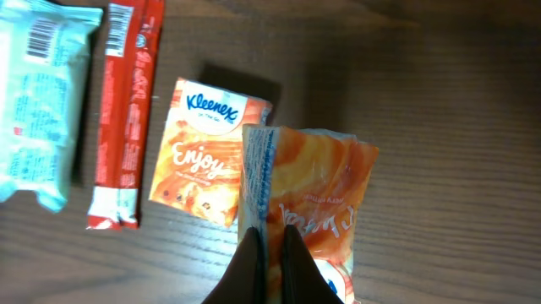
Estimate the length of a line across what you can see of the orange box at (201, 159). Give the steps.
True size ≈ 7.1 cm
Edge pixels: (185, 210), (225, 90)
Apparent size = √((225 − 185)² + (210 − 90)²) = 126 px
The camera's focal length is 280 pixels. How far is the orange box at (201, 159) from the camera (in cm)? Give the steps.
Distance = focal length × true size / apparent size = 280 × 7.1 / 126 = 15.8 cm
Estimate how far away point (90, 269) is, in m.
0.200
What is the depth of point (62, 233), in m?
0.199
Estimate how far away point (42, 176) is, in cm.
17.0
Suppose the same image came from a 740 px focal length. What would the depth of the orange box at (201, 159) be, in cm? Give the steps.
Distance = focal length × true size / apparent size = 740 × 7.1 / 126 = 41.7 cm
